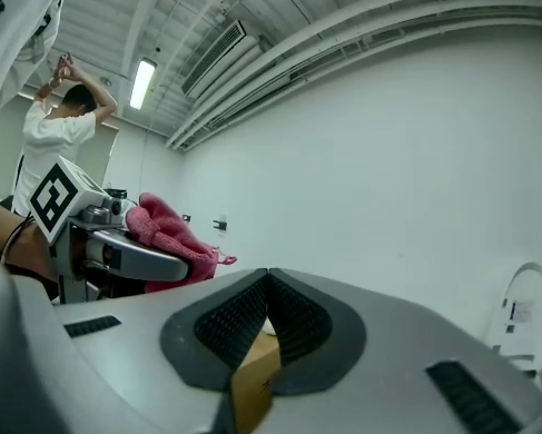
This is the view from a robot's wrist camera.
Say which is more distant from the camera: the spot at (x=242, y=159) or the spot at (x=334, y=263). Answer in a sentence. The spot at (x=242, y=159), it's more distant.
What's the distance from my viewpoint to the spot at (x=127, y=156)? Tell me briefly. 2.96 m.
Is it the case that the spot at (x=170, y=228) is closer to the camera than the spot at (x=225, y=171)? yes
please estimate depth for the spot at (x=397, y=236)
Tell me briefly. Maybe 0.88 m.
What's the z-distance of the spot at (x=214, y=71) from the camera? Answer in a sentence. It's roughly 1.42 m from the lens.
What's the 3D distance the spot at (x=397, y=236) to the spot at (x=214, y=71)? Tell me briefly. Close to 2.33 m.
